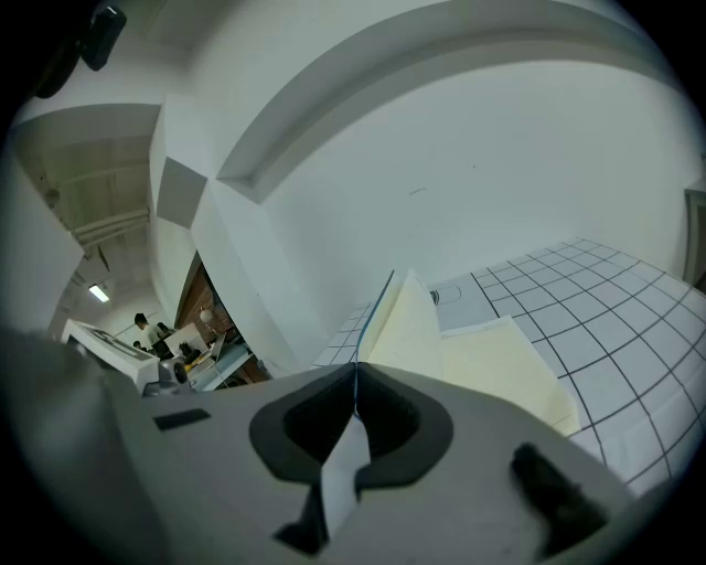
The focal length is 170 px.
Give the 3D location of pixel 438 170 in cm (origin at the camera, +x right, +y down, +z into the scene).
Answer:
(23.3, -30.4, 38.1)

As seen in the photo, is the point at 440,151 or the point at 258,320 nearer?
the point at 440,151

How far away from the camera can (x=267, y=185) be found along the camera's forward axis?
1.962 ft

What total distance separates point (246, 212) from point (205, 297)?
1301 mm

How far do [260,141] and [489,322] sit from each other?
84.3 centimetres

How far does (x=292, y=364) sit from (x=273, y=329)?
0.183m

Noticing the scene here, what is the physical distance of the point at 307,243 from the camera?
627 millimetres

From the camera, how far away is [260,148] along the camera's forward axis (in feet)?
1.604

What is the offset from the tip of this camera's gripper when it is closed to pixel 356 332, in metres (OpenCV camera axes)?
(0.015, 0.088, 0.335)

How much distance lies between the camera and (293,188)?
55.9cm

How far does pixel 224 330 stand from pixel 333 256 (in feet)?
4.967

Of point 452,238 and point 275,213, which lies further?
point 275,213

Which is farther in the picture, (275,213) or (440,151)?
(275,213)

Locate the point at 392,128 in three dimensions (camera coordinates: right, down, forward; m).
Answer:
(0.110, -0.441, 0.377)

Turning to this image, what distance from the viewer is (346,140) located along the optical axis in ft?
1.422

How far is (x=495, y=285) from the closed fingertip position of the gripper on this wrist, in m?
0.411

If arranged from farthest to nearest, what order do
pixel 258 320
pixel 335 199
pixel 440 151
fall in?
1. pixel 258 320
2. pixel 335 199
3. pixel 440 151

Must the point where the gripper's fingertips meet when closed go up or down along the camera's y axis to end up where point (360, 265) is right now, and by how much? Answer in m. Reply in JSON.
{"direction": "up", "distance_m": 0.107}

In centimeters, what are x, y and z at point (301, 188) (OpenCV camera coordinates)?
(-19.1, -33.9, 54.9)

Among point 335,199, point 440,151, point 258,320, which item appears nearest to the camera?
point 440,151

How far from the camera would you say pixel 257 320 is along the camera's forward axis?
24.61 inches

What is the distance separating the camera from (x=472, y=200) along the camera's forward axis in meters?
0.375

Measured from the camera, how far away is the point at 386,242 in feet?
1.686

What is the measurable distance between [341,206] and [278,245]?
338 millimetres

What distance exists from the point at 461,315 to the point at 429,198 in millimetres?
325

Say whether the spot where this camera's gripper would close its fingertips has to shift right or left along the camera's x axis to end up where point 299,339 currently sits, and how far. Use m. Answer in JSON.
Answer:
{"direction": "left", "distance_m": 0.213}

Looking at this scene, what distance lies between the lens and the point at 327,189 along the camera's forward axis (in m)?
0.518
